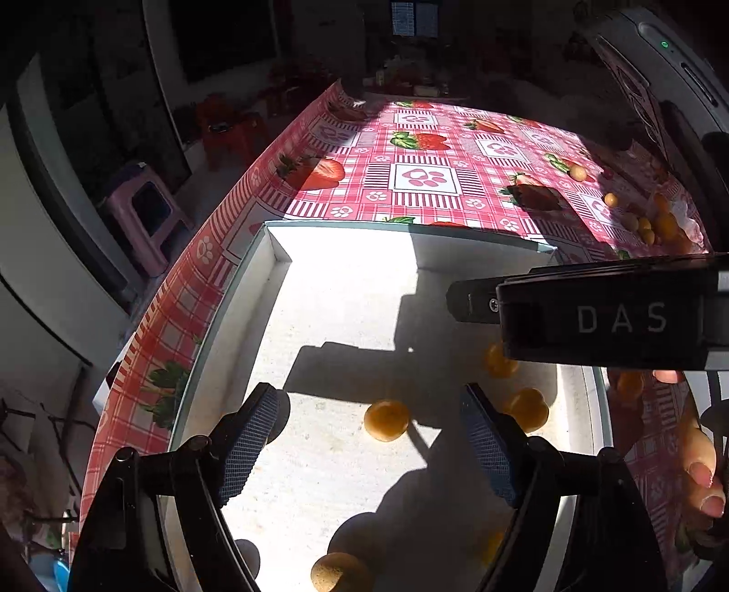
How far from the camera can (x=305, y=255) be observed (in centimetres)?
19.7

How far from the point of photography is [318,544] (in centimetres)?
9.7

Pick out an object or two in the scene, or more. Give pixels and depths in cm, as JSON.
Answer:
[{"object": "white tray", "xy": [274, 255], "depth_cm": 19.7}]

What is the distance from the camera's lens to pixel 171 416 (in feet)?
0.408

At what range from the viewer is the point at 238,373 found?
15.1cm

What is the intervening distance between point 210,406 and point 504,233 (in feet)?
0.829

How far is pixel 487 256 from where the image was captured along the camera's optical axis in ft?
0.579

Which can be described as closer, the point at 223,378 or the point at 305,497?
the point at 305,497

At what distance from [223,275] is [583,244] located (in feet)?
1.051

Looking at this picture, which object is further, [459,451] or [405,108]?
[405,108]

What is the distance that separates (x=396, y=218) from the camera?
0.764 ft

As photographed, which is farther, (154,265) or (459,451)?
(154,265)

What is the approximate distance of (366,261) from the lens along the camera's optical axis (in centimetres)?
19.4

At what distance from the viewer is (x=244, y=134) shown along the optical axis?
4.591 feet

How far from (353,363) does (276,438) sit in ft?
0.192

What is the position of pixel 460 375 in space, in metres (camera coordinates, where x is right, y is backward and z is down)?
(0.052, -0.146, 0.036)

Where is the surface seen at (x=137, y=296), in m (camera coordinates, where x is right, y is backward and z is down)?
(-0.982, -0.909, -0.064)

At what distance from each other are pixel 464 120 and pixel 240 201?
0.444 m
